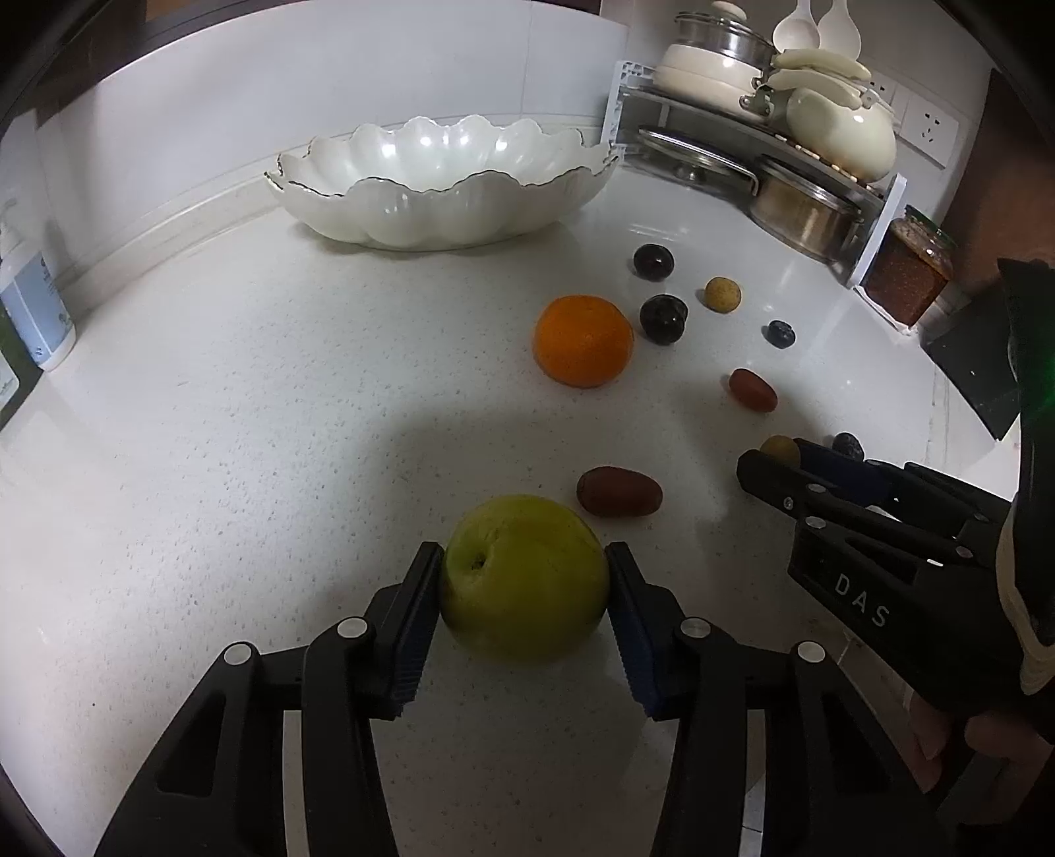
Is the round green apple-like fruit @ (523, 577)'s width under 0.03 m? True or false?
false
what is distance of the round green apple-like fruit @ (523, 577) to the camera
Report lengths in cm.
About 8.8 cm.
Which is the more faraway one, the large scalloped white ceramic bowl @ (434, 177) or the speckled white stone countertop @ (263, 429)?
The large scalloped white ceramic bowl is further.
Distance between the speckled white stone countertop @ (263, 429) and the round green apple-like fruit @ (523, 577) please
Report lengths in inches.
Estimated: 5.7 in.
